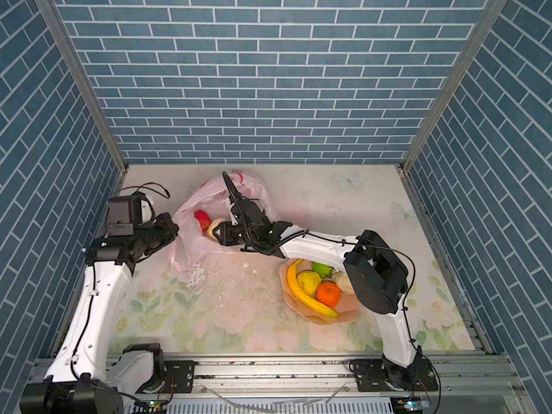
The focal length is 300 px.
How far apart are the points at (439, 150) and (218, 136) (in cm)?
81.0
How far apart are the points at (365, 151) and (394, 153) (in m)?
0.12
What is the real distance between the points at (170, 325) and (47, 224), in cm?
43.5
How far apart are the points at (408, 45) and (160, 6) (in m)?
0.73
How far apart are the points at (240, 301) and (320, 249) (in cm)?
39.6
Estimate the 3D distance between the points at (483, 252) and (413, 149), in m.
0.48
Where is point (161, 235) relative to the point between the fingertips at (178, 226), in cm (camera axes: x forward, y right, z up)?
-11.2, -1.1, -0.6
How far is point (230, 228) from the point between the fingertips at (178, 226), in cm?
14.2
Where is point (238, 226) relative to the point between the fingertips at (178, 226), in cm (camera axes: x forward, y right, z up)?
-6.6, 16.5, 0.9
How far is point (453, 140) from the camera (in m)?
0.99
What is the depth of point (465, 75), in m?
0.94
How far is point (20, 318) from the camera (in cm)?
72.1
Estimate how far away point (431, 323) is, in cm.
84.4
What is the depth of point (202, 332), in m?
0.82
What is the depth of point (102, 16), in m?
0.83
